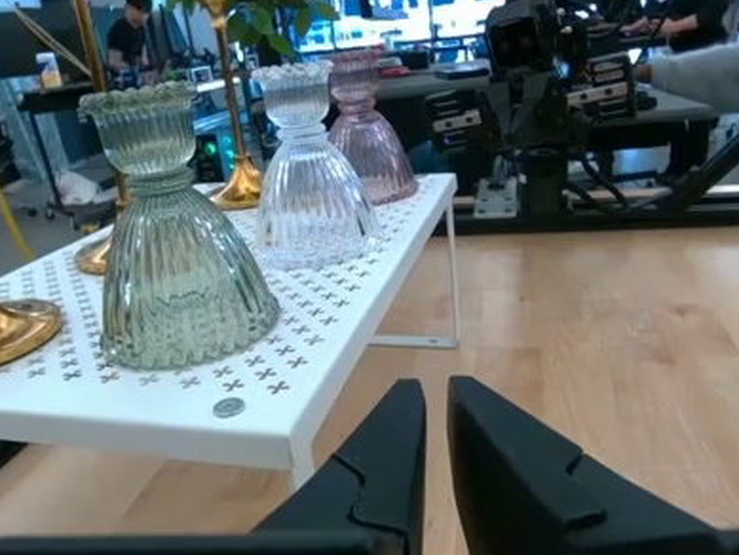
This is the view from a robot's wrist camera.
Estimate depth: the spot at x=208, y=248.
0.221 meters
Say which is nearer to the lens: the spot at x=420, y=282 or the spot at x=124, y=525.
the spot at x=124, y=525
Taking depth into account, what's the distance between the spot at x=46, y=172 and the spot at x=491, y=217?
4.609 meters
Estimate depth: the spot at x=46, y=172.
4.528 meters
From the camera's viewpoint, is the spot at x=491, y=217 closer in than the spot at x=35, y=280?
no
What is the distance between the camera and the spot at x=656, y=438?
0.360 meters
